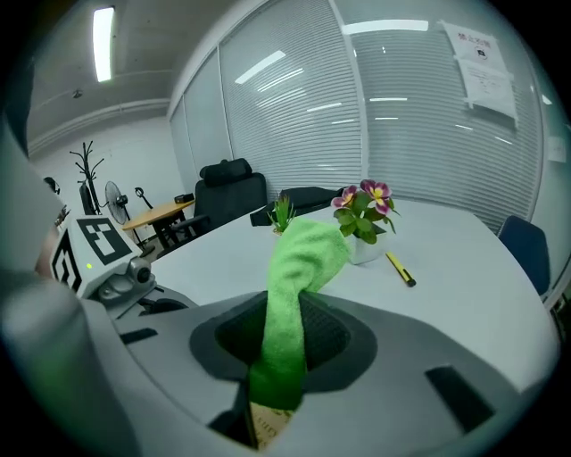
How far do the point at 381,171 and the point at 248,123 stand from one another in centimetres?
98.2

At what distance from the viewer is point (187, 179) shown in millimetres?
2149

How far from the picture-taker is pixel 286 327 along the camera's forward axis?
0.310 feet

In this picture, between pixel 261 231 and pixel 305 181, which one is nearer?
pixel 261 231

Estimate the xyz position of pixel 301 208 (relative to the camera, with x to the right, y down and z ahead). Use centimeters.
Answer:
(6.3, -7.4, 53.6)

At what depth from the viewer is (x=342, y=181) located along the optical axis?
2.291 ft

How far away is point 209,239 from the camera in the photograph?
1.357 feet

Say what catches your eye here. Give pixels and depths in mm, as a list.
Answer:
- green cloth (301, 266): 108 mm

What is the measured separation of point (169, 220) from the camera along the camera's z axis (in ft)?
3.592

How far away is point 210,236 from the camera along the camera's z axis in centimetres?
43.9

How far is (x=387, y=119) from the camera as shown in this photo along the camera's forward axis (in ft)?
1.416

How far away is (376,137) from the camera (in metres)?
0.506

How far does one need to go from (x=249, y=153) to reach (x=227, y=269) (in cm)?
102.0

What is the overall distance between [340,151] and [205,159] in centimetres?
159.8

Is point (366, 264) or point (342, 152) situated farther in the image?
point (342, 152)

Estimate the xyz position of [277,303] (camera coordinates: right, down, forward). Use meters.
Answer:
(-0.006, 0.058, 0.093)

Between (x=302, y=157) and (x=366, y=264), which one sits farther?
(x=302, y=157)

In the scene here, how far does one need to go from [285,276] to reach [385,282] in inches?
7.77
